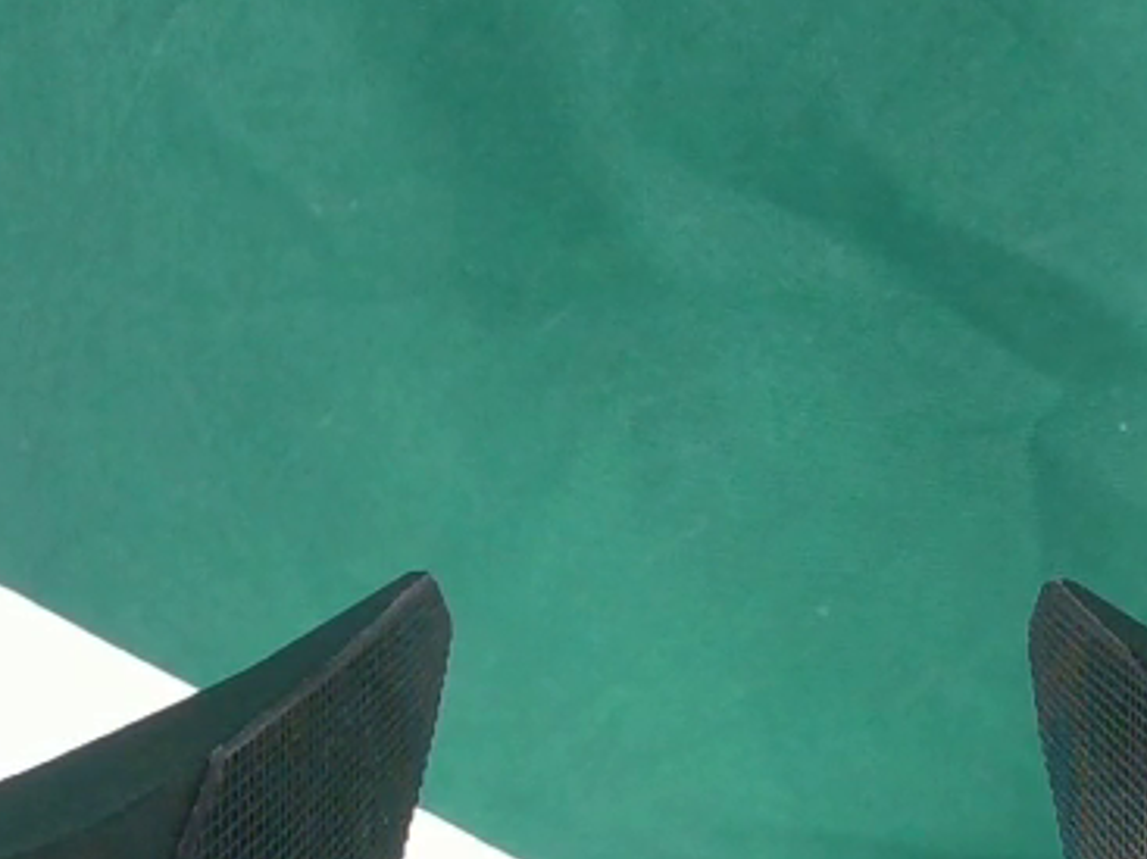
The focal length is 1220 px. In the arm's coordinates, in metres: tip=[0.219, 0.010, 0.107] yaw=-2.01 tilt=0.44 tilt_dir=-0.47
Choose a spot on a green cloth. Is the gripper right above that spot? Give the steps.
Green cloth: pixel (748, 179)
Spot straight below the gripper: (736, 345)
Gap right in the picture ≈ 0.002 m
Gap up in the picture ≈ 0.033 m
Picture right, in the arm's axes = (cos(yaw), sin(yaw)) = (cos(-2.01), sin(-2.01)) = (-0.425, -0.905)
Picture up, in the arm's axes = (-sin(yaw), cos(yaw)) = (0.905, -0.425)
Move = gap right × picture right + gap up × picture up = 0.002 × (-0.425, -0.905) + 0.033 × (0.905, -0.425) = (0.029, -0.016) m
New position = tip + move = (0.219, 0.010) + (0.029, -0.016) = (0.248, -0.006) m
Length of the move = √(0.029² + (-0.016)²) = 0.033 m
Lined up (within 0.02 m)? 0.033 ≥ 0.02, so no
